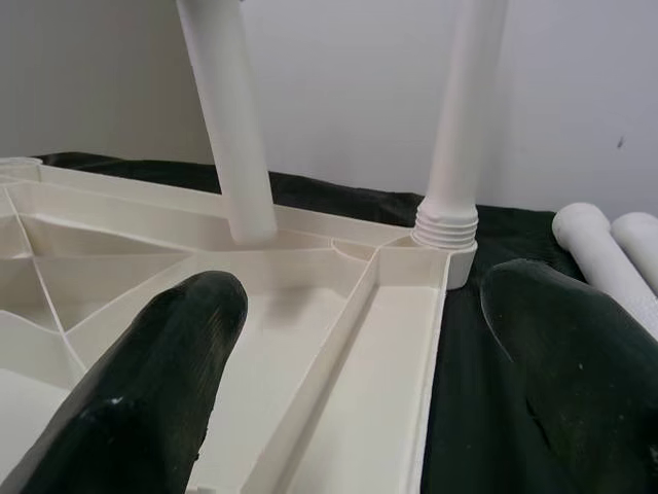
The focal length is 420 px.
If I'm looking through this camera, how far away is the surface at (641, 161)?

45.0 centimeters.

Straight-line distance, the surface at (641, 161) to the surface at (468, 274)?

29.6 centimeters.

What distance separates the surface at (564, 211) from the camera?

39.2 centimeters.

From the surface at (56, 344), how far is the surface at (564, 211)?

40.8 centimeters.

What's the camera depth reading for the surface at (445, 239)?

28.9 centimeters.

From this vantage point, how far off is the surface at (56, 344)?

18.6 centimeters.

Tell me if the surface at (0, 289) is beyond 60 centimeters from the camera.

No.

